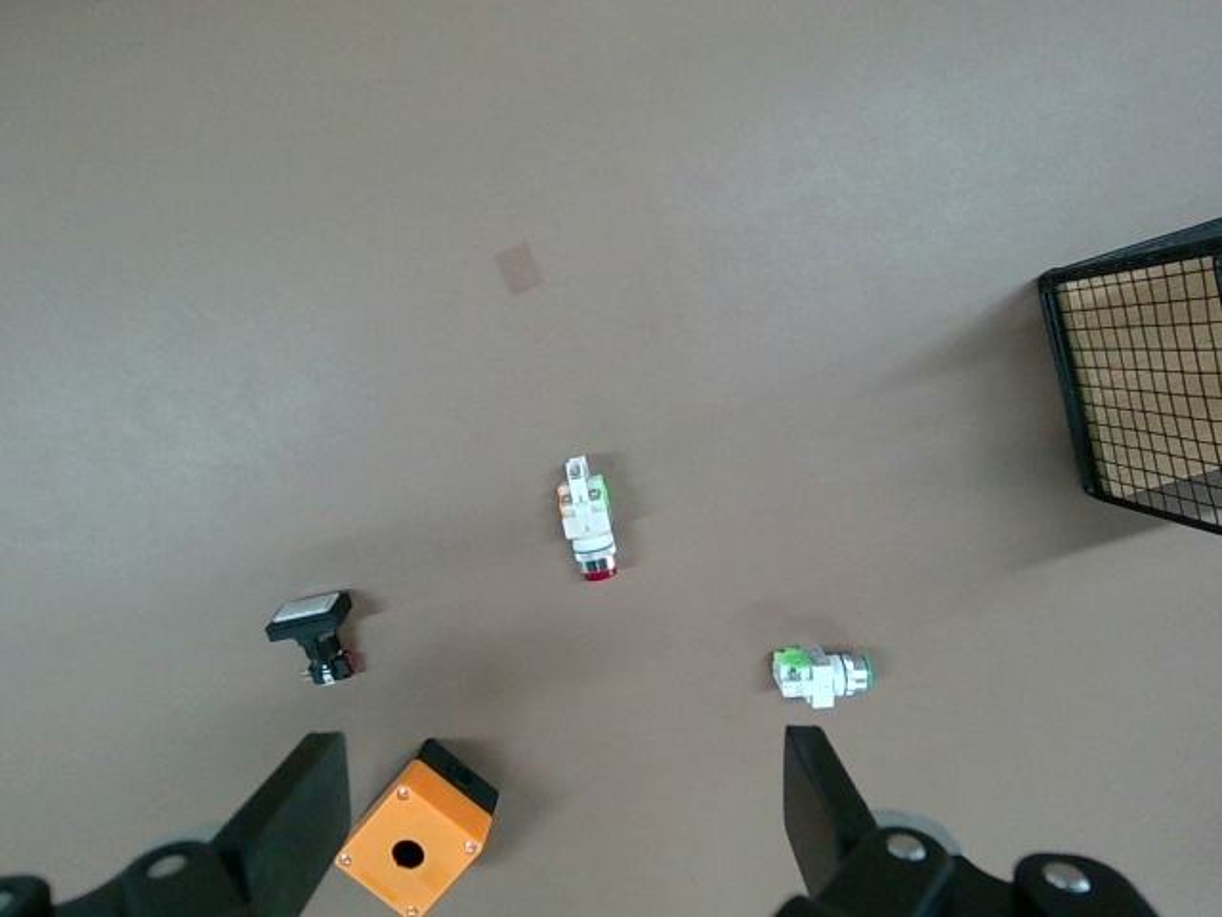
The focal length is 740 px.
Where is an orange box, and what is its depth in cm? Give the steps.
Position in the image: (417, 831)
Opposite edges: (380, 797), (466, 868)
Span in pixels = √((466 − 380)² + (868 − 797)²) = 112 px
Physical span ≈ 7.5 cm
Depth = focal length × physical span ÷ span in pixels = 740 × 7.5 ÷ 112 = 49.6 cm
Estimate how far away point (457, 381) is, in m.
0.51
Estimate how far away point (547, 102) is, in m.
0.48
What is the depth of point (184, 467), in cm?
52.2
